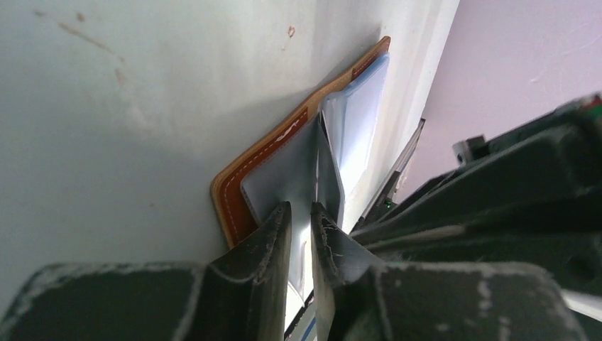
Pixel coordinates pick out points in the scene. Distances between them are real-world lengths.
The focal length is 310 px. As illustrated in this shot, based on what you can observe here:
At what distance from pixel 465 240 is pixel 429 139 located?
0.62m

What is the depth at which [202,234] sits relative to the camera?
10.6 centimetres

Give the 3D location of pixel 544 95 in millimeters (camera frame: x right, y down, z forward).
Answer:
(442, -139, 552)

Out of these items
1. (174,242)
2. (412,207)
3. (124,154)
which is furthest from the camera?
(412,207)

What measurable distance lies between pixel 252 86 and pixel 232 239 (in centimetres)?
5.7

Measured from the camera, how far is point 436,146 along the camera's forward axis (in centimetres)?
70.3

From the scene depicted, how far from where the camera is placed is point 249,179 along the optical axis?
113mm

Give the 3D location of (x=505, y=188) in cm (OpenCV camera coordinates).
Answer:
(7.5, 0.6, 11.3)

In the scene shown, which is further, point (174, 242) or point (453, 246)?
point (453, 246)

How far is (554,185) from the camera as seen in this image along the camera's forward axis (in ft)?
0.32

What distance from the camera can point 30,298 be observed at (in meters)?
0.03

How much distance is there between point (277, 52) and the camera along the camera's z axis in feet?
0.35

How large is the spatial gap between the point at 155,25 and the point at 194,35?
11 millimetres

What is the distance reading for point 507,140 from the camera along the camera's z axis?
0.448 ft

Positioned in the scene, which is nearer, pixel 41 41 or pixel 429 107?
pixel 41 41

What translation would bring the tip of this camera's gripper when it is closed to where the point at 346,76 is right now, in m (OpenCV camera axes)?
(0.025, -0.067, 0.009)

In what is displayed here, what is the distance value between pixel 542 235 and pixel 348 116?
9.6 centimetres

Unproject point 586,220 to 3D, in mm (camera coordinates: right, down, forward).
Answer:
(94, 16, 100)

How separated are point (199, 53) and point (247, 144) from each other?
40 millimetres

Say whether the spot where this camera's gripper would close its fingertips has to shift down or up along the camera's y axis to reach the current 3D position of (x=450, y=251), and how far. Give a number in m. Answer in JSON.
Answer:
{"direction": "down", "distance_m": 0.018}

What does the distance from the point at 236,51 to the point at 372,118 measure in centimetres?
13.3

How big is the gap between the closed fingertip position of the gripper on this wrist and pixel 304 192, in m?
0.01

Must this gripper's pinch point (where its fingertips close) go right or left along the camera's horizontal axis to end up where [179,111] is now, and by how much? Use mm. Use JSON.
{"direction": "left", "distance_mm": 30}

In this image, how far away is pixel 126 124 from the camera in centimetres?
6.7

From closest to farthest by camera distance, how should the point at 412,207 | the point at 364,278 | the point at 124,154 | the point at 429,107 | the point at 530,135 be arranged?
the point at 364,278
the point at 124,154
the point at 530,135
the point at 412,207
the point at 429,107

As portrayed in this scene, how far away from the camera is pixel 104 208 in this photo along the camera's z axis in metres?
0.07

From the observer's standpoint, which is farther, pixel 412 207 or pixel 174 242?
pixel 412 207
